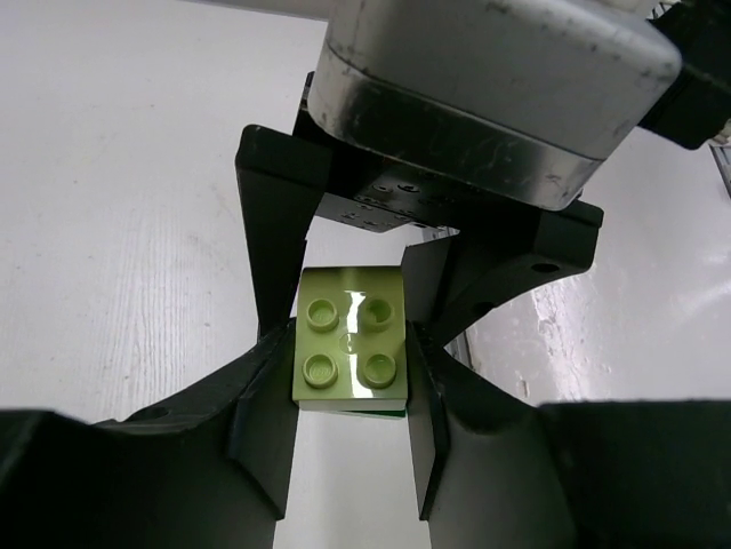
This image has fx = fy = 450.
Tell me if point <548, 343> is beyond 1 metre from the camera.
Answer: no
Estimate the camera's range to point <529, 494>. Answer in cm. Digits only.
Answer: 4.1
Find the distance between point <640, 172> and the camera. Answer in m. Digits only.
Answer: 0.680
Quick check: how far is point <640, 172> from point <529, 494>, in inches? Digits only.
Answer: 30.6
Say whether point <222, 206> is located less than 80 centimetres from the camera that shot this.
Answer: yes
